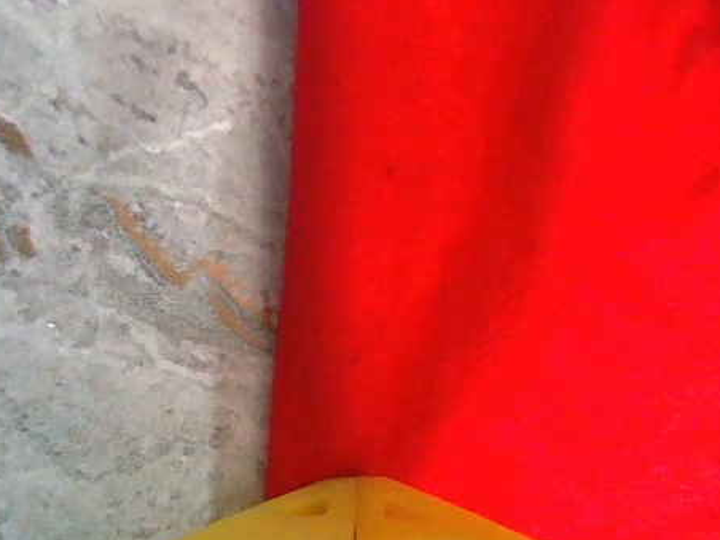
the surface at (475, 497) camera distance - 12.5 centimeters
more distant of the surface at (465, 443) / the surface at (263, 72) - The surface at (465, 443)
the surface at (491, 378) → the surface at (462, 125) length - 4.7 centimeters
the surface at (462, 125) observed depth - 10.0 centimeters
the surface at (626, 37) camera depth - 10.7 centimeters
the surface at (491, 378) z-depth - 11.7 centimeters
